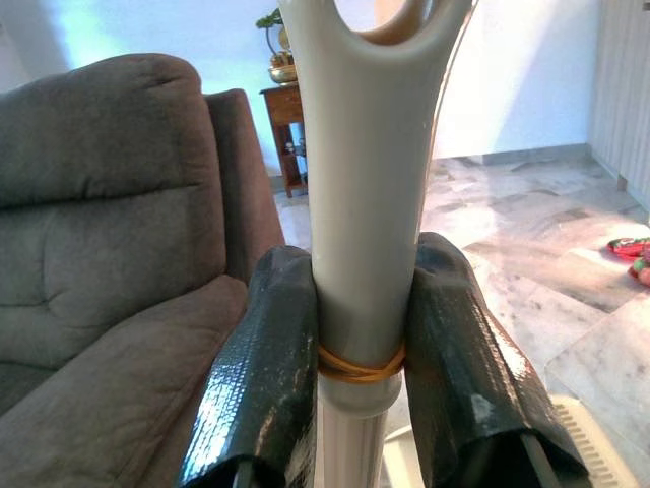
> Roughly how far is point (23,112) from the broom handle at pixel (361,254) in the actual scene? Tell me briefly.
Somewhere around 37.0 inches.
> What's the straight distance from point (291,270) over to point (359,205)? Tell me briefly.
The distance is about 1.0 inches.
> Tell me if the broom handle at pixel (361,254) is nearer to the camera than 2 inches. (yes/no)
No
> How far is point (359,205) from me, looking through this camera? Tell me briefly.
Depth: 2.7 inches.
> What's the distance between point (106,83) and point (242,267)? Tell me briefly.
16.3 inches or so.
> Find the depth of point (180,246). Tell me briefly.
Roughly 29.9 inches.
